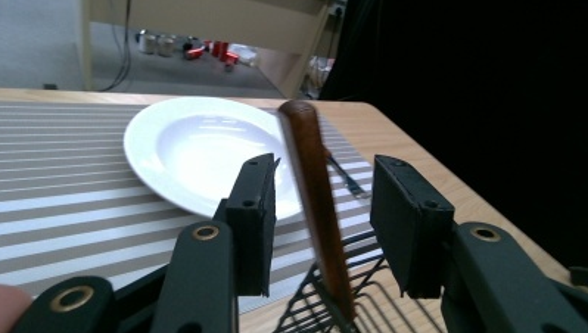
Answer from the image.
Give the pixel coordinates of a plate.
=> (196,148)
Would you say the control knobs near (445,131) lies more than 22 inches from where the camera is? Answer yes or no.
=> I can't spot any control knobs.
